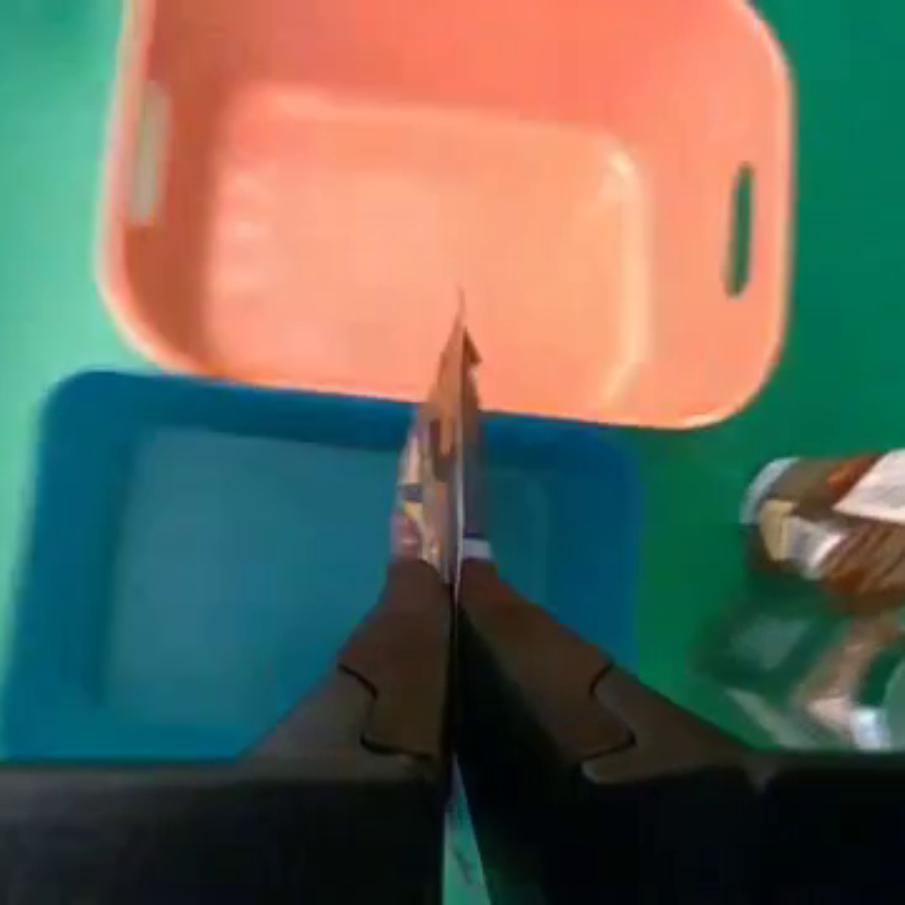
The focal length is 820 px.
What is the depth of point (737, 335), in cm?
26.5
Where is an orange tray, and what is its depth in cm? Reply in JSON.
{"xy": [388, 154], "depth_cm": 32.9}
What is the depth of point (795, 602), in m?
0.285
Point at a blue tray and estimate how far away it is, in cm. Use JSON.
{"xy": [202, 566], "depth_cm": 31.1}
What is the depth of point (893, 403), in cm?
34.4
